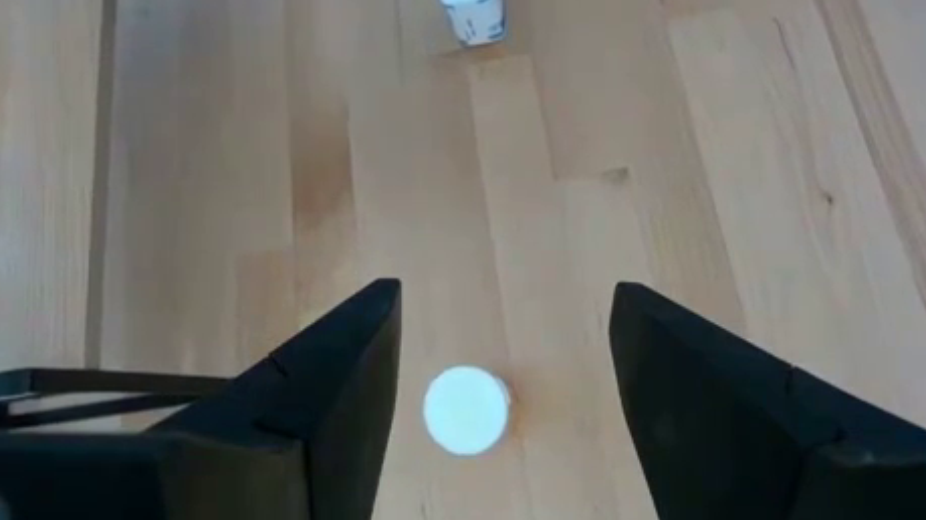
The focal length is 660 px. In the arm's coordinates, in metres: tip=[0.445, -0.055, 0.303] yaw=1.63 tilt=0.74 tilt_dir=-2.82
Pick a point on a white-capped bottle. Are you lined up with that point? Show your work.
White-capped bottle: pixel (469, 408)
Going straight down, the gripper lands at: (591, 405)
Gap right in the image ≈ -0.060 m
Gap up in the image ≈ -0.003 m
Image right, in the arm's axes = (cos(yaw), sin(yaw)) = (cos(1.63), sin(1.63)) = (-0.059, 0.998)
Image up, in the arm's axes = (-sin(yaw), cos(yaw)) = (-0.998, -0.059)
Move = gap right · image right + gap up · image up = -0.060 · (-0.059, 0.998) + (-0.003) · (-0.998, -0.059) = (0.007, -0.060) m
Goal = tip + move = (0.445, -0.055) + (0.007, -0.060) = (0.452, -0.115) m
Length of the move = √(0.007² + (-0.060)²) = 0.060 m
Lined up (within 0.02 m)? 0.060 ≥ 0.02, so no
